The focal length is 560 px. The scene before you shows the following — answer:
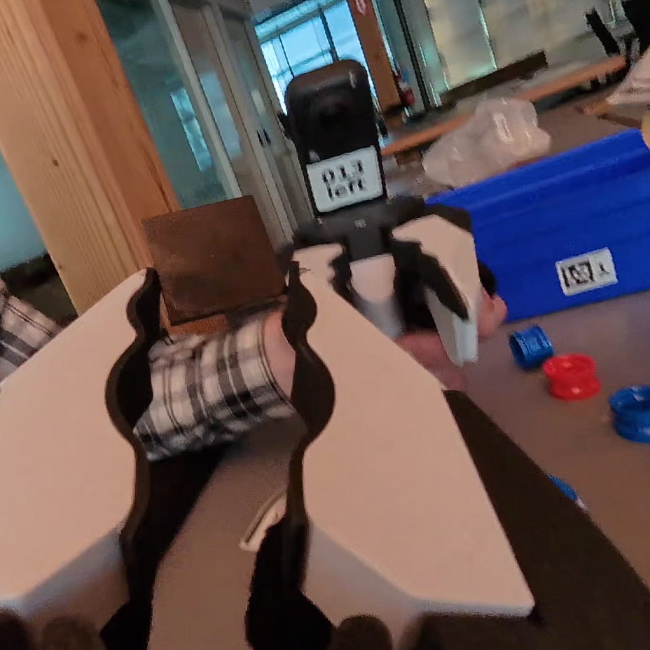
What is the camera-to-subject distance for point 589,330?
0.51 meters

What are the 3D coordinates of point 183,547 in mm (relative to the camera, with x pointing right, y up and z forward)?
(-104, -158, 386)

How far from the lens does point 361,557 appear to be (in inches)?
2.72

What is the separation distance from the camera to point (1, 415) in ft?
0.26

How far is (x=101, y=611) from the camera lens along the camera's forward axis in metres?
0.07

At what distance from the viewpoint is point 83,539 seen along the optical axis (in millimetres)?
64

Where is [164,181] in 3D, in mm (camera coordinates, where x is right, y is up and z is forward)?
(-281, 243, 921)

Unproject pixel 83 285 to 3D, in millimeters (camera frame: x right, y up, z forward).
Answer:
(-399, 63, 857)

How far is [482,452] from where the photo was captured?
0.09 metres

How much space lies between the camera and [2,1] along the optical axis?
0.71 m

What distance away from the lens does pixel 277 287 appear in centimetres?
14.1

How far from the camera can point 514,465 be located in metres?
0.09
